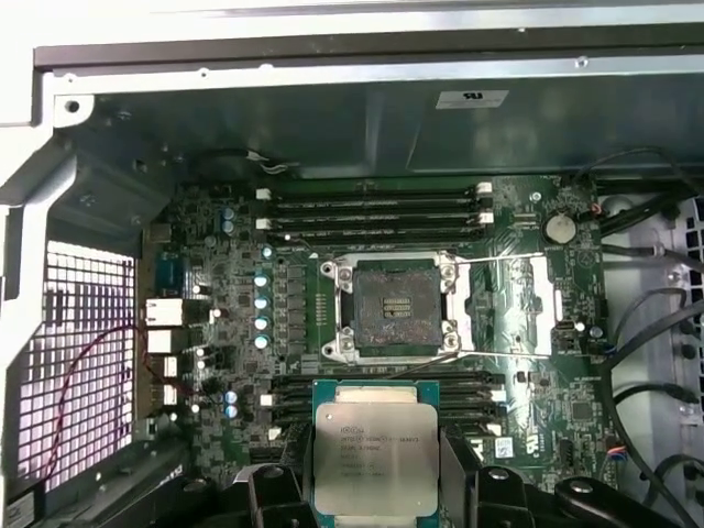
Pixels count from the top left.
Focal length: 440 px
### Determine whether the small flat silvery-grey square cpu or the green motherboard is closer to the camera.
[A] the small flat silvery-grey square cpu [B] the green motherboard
A

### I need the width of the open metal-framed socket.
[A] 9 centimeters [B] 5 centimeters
A

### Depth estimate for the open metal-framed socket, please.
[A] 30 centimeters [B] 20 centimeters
A

